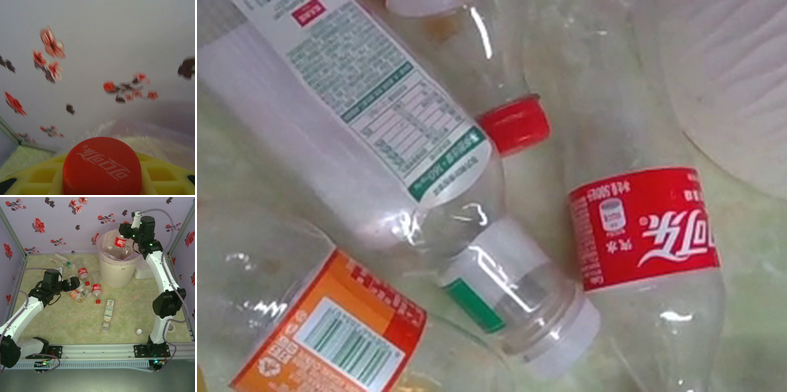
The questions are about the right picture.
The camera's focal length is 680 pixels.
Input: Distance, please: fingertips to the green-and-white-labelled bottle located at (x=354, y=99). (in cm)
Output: 17.2 cm
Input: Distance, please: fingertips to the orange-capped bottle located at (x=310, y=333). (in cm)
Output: 14.1 cm
